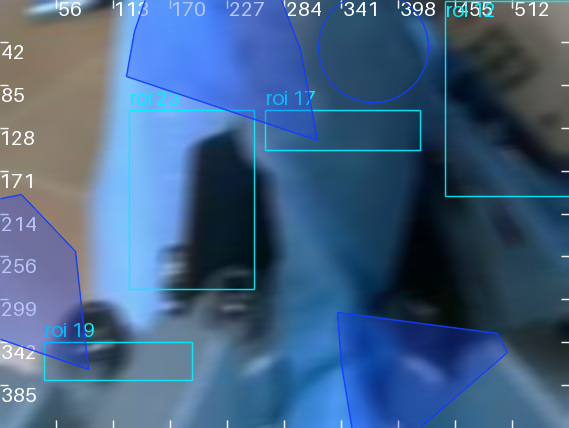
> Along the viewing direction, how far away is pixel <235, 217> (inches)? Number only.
3.9
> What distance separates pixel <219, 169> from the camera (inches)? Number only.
4.1
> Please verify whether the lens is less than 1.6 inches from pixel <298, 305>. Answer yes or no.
No.
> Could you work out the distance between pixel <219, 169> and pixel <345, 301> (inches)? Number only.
0.9
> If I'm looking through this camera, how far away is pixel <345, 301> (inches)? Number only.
4.0
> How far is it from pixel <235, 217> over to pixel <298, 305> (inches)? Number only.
0.5
